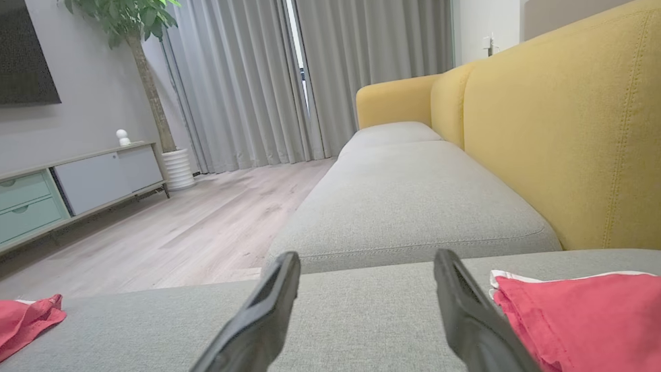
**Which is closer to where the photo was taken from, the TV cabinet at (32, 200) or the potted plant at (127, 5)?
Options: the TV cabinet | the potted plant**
the TV cabinet

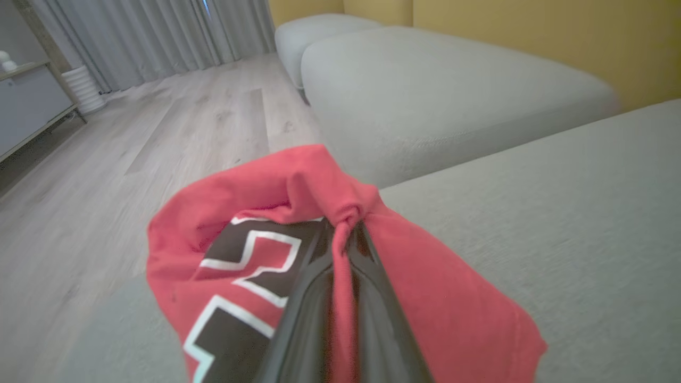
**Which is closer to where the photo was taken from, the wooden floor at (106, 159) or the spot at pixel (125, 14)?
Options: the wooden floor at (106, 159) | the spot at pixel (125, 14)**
the wooden floor at (106, 159)

